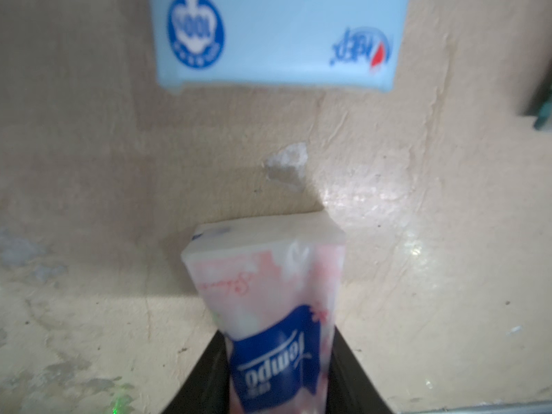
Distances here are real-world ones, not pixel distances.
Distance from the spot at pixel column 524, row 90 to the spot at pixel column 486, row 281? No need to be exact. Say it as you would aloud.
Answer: Eighty-four millimetres
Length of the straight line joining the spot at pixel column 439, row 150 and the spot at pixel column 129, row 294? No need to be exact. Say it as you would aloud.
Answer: One hundred thirty-five millimetres
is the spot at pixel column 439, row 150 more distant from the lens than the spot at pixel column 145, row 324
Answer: No
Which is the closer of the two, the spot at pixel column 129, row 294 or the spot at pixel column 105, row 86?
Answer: The spot at pixel column 105, row 86
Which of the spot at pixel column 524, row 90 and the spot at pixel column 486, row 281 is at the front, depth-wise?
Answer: The spot at pixel column 524, row 90
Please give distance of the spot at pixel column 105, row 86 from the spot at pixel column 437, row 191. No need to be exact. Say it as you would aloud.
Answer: One hundred eighteen millimetres
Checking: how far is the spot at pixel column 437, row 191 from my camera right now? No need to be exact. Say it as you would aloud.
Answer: Ninety millimetres
